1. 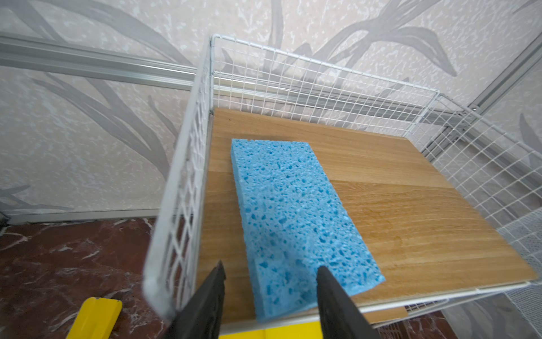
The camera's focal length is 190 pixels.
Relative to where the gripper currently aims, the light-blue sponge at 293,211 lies 1.7 centimetres to the right and 0.7 centimetres up.
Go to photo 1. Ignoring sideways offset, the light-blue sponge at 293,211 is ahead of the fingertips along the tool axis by 4.0 centimetres.
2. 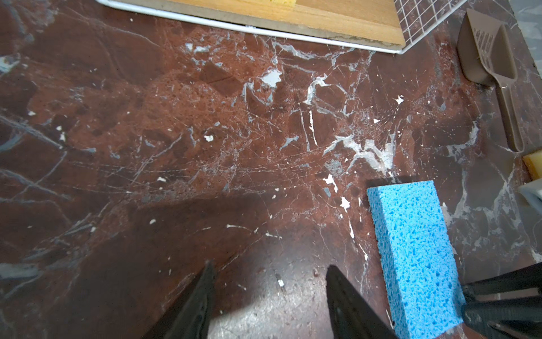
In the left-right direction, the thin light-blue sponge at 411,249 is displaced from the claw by 12.8 centimetres to the right.
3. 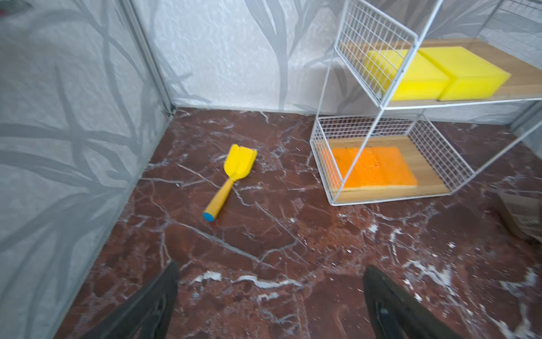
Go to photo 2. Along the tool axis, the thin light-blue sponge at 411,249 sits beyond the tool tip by 5.9 centimetres.
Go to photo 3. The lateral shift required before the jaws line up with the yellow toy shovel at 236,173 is 7.8 centimetres to the left.
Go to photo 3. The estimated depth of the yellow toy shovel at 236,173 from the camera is 47.1 centimetres.
